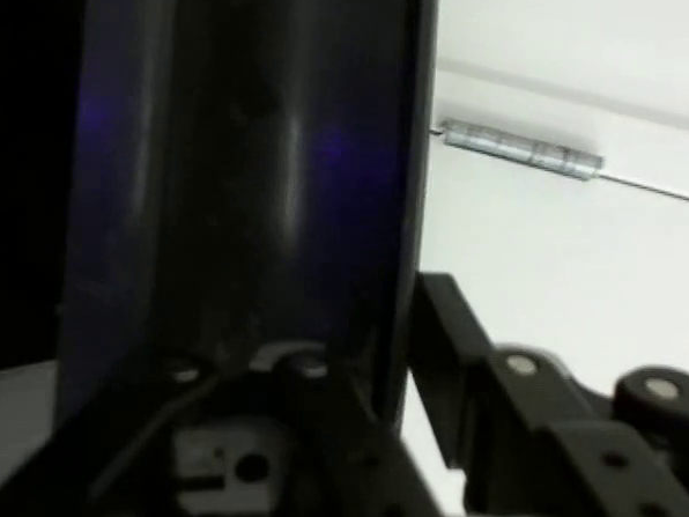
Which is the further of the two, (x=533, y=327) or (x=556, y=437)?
(x=533, y=327)

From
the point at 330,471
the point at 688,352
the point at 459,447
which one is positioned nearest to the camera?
the point at 330,471

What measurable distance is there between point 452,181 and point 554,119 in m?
0.09

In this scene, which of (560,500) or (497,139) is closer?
(560,500)

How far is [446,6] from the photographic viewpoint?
696mm

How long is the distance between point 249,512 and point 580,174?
59.2 centimetres

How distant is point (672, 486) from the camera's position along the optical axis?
0.10 metres

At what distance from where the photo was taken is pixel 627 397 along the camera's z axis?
0.13m

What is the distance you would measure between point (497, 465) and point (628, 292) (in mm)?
581

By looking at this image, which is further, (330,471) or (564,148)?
(564,148)

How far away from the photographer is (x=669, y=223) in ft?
2.22

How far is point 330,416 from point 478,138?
58.8cm

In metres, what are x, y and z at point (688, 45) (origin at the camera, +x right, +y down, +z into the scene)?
(0.259, -0.163, 0.683)

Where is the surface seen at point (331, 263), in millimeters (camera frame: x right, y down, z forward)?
(-3, 1, 164)

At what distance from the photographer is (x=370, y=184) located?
0.17 m

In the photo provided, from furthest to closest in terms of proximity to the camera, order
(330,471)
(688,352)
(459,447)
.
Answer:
(688,352), (459,447), (330,471)

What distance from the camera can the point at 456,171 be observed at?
69.0 centimetres

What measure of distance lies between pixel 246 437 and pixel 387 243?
6.2 centimetres

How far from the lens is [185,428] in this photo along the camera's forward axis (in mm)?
110

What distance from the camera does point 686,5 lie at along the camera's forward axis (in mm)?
682

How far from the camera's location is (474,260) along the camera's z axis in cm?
68.6

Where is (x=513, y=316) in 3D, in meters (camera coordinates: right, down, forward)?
(0.129, 0.045, 0.682)

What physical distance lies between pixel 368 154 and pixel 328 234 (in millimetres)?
17
